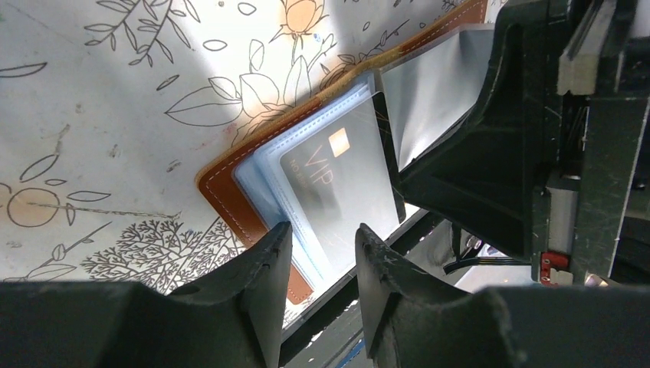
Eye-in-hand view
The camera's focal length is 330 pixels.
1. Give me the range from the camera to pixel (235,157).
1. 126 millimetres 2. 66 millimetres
1.
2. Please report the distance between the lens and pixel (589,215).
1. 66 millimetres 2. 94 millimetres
2.
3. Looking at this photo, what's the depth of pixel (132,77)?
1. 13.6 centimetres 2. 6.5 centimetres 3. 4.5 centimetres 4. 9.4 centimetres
4.
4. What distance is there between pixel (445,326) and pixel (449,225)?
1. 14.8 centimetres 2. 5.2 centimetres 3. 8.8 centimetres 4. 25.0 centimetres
4.
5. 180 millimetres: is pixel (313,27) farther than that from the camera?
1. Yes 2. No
2.
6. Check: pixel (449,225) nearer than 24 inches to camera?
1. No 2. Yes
2.
